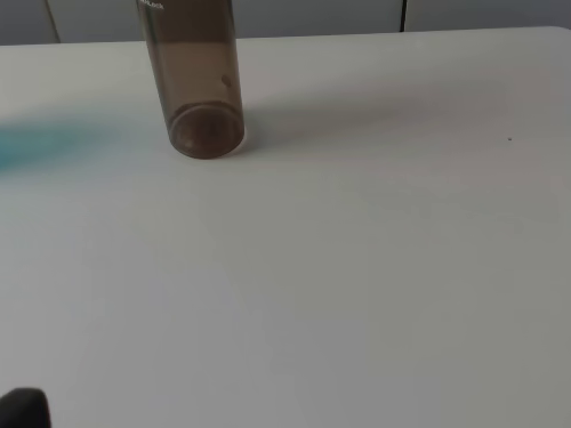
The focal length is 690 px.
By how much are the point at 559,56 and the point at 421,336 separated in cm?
35.3

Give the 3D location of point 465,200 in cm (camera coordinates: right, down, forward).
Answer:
(13.3, -1.0, 51.4)

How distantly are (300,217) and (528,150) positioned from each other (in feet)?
0.642

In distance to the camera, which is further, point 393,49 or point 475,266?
point 393,49

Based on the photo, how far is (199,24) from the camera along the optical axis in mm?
470

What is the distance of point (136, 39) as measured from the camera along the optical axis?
0.824 m

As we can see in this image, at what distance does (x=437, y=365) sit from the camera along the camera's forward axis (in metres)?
0.414

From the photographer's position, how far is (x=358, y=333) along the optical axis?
0.431m

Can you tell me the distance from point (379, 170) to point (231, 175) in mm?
115

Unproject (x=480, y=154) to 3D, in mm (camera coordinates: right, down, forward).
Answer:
(154, -47, 551)

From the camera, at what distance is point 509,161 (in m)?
0.544

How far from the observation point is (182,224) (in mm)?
501

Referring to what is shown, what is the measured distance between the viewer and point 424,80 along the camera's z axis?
623mm

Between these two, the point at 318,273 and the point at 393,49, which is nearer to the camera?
the point at 318,273

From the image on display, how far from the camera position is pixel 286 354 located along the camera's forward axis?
421 mm

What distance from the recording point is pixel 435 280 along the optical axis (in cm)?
46.0

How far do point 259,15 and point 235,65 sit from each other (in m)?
0.305

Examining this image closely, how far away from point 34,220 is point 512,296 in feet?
1.100

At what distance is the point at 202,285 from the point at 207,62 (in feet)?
0.518

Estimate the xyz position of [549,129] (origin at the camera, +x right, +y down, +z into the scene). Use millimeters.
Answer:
(216, -69, 571)

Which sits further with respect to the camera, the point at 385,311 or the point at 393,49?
the point at 393,49
